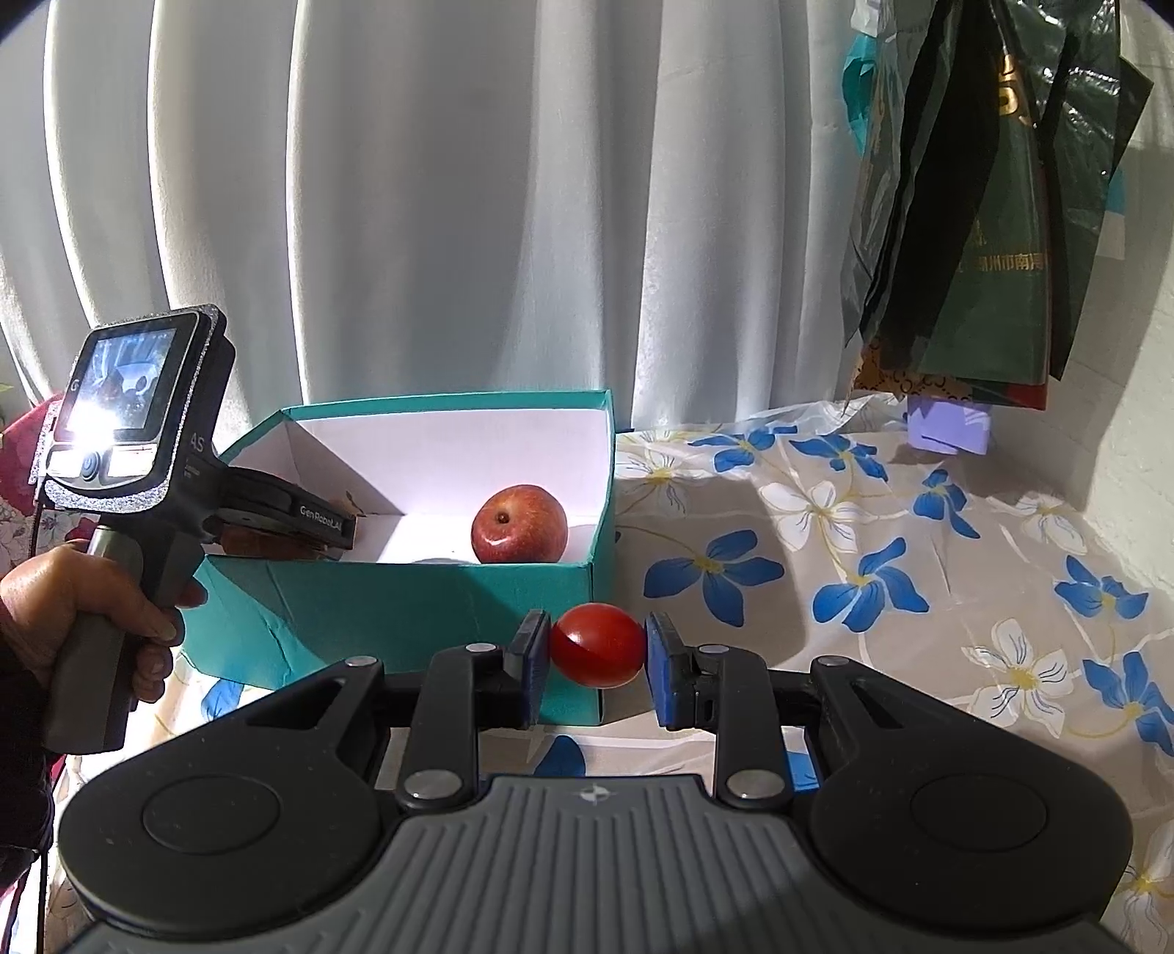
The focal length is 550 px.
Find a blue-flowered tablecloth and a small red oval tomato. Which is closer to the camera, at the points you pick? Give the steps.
Blue-flowered tablecloth: pixel (882, 587), depth ≈ 33.5 cm
Small red oval tomato: pixel (599, 645), depth ≈ 12.9 cm
Depths: 12.9 < 33.5
Closer to the camera: small red oval tomato
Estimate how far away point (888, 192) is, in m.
0.289
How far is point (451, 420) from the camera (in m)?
0.410
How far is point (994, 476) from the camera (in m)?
0.466
